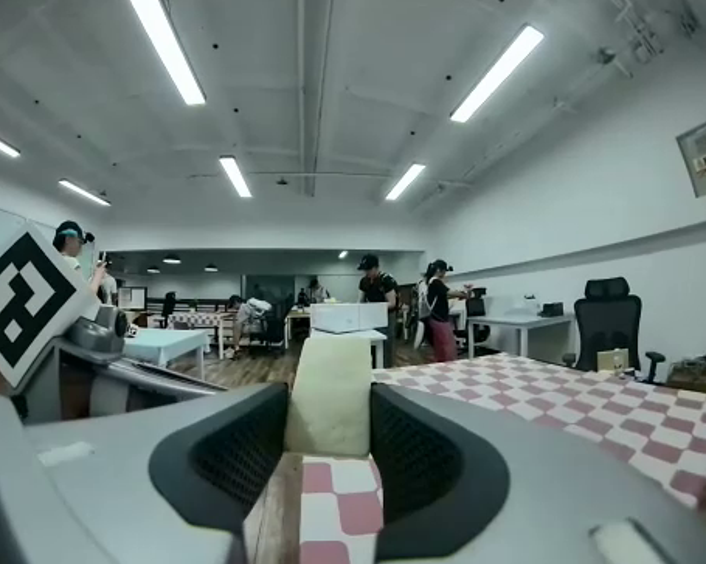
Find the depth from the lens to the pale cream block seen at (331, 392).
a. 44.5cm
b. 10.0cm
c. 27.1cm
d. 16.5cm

b

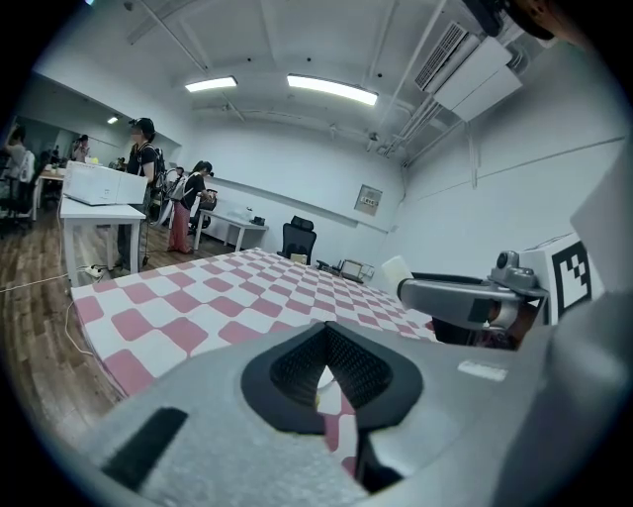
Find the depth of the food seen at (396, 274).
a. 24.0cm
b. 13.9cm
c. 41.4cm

b

